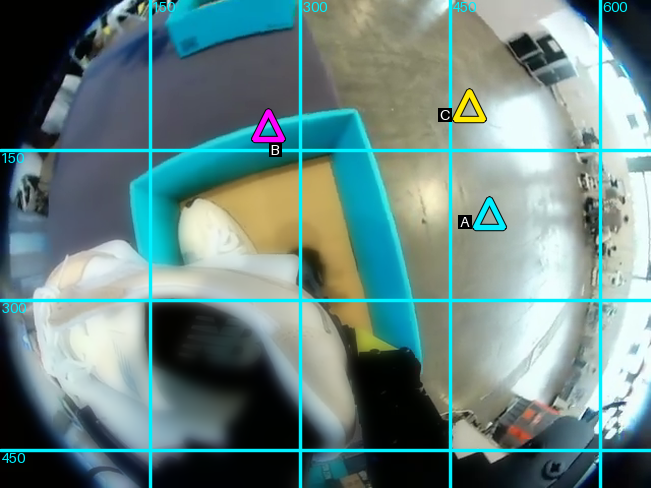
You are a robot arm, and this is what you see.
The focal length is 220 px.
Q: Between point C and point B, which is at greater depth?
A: That's point C.
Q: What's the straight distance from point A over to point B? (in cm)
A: Roughly 187 cm in a straight line.
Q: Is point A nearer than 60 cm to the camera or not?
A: No.
